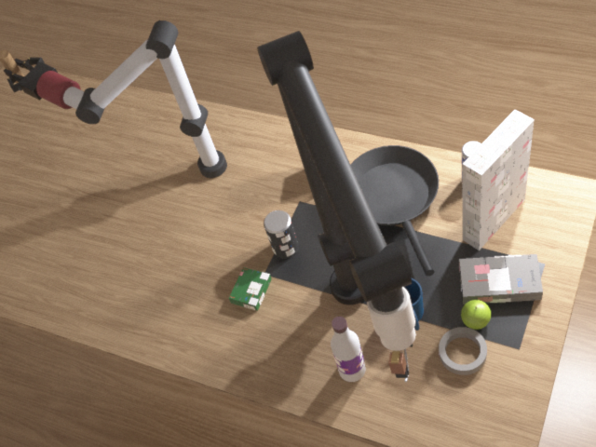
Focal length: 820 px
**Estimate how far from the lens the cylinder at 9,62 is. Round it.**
roughly 6 feet

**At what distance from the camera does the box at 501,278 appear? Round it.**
roughly 6 feet

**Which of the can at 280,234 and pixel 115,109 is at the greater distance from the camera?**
pixel 115,109

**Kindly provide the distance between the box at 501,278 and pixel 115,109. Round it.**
roughly 4 feet

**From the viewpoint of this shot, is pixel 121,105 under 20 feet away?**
yes

